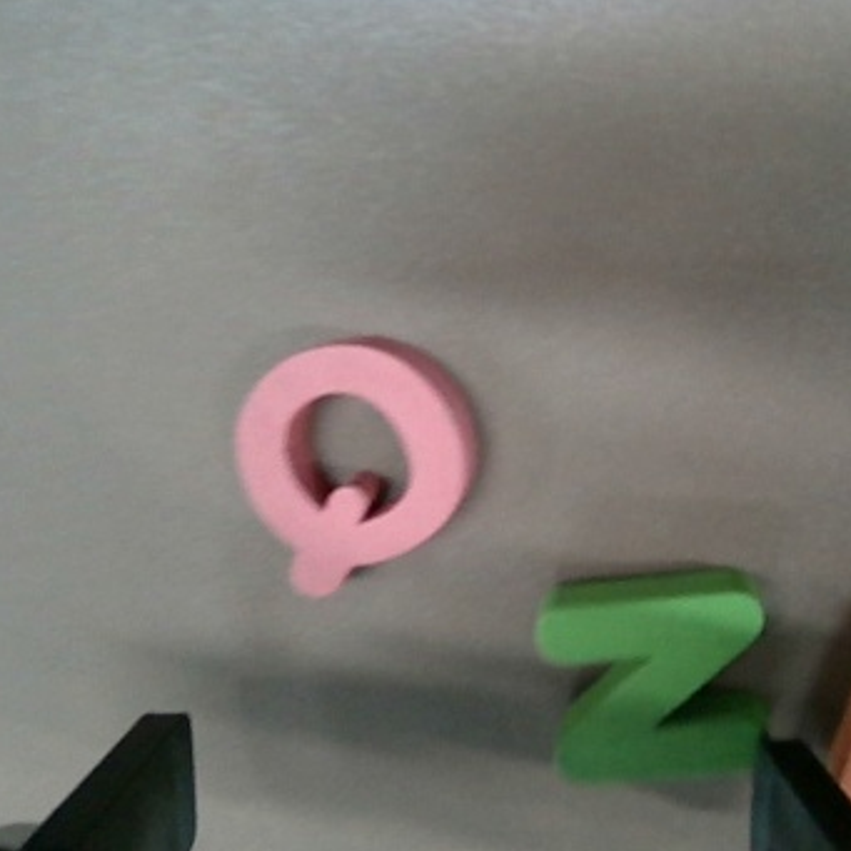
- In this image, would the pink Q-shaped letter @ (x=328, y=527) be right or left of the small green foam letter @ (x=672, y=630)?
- Left.
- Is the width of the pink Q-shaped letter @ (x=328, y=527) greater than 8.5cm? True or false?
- False.
